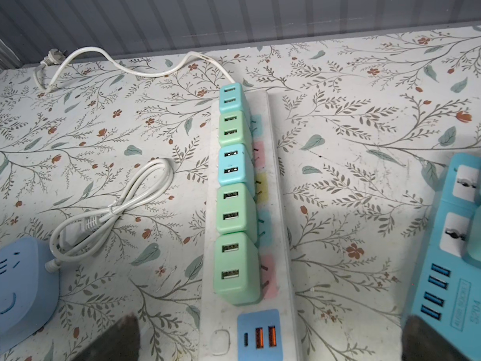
Pulled directly away from the camera, would the long white power strip at (281,193) lead the way ahead of the blue socket strip at (475,295)? Yes.
If the long white power strip at (281,193) were stacked directly on top of the blue socket strip at (475,295), which way would the long white power strip at (281,193) have to shift sideways in the image: left or right? Right.
If the only one of the long white power strip at (281,193) and the blue socket strip at (475,295) left unmoved is the one nearest the lens, is the blue socket strip at (475,295) left unmoved? Yes.
For a viewer looking at a mirror reflection of this photo, which item sits on the right-hand side, the blue socket strip at (475,295) or the pale blue rounded socket block at (4,283)? The pale blue rounded socket block.
Pulling the pale blue rounded socket block at (4,283) toward the side edge of the photo it's closest to: left or right? Left.
